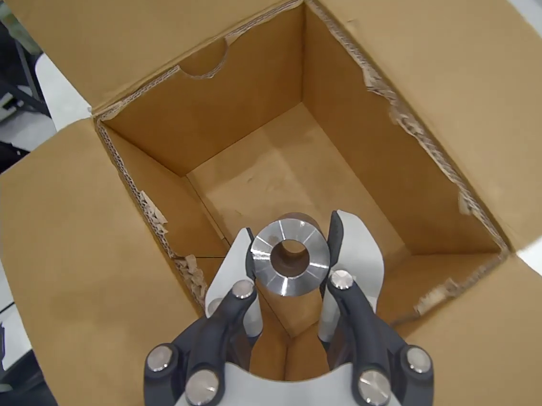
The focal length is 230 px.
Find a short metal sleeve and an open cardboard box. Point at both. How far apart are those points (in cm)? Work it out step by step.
Short metal sleeve: pixel (268, 249), depth: about 11.7 cm
Open cardboard box: pixel (363, 158), depth: about 30.8 cm
Gap in the image plane: about 14.0 cm
Depth gap = 30.8 - 11.7 = 19.1 cm
Straight-line distance = sqrt(gap in the image plane^2 + depth gap^2) = sqrt(14.0^2 + 19.1^2) = 23.7 cm
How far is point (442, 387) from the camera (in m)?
0.16
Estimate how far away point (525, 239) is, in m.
0.18
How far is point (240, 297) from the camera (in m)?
0.09
